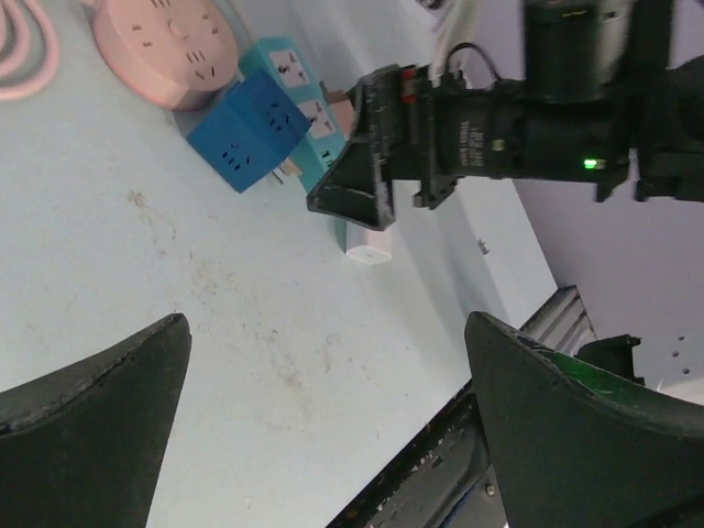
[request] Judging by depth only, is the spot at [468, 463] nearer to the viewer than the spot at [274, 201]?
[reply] no
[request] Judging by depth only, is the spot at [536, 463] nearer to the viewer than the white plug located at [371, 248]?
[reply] yes
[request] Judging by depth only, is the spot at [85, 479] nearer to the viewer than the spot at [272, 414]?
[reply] yes
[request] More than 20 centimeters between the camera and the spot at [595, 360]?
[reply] yes
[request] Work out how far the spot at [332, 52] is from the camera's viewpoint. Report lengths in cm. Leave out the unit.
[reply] 52.0
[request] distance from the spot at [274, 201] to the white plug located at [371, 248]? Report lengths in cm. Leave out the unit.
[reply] 9.6
